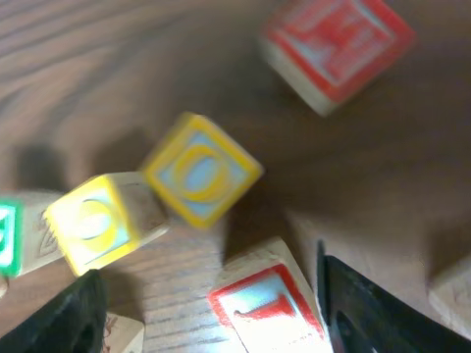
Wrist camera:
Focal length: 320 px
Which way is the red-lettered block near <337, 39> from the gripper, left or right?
Easy: right.
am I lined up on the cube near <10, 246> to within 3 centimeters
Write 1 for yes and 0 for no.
0
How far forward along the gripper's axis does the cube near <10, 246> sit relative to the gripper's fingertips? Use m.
About 0.03 meters, forward only.
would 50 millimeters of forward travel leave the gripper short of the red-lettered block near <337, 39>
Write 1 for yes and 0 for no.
0
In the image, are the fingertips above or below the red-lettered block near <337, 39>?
The fingertips appear below the red-lettered block near <337, 39> in the image.
